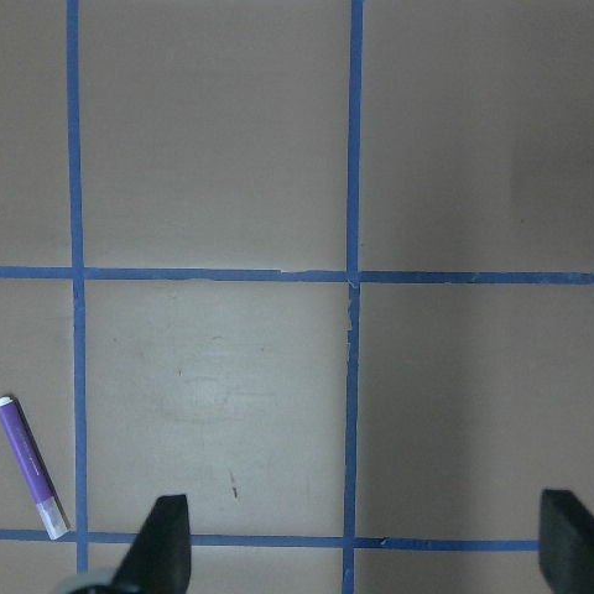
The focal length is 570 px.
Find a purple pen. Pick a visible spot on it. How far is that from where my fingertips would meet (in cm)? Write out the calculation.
Where the fingertips would meet: pixel (361, 505), depth ≈ 16.0 cm
Purple pen: pixel (14, 426), depth ≈ 50.7 cm
Ahead = object depth - fingertip depth = 50.7 - 16.0 = 34.7 cm
Right of the fingertips ≈ -28.0 cm
Down from the fingertips ≈ 5.5 cm
Straight-line distance = √(ahead² + right² + down²) = √(34.7² + (-28.0)² + 5.5²) = 44.9 cm
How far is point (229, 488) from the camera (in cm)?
51.6
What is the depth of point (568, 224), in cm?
49.4
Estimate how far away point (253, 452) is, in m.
0.513
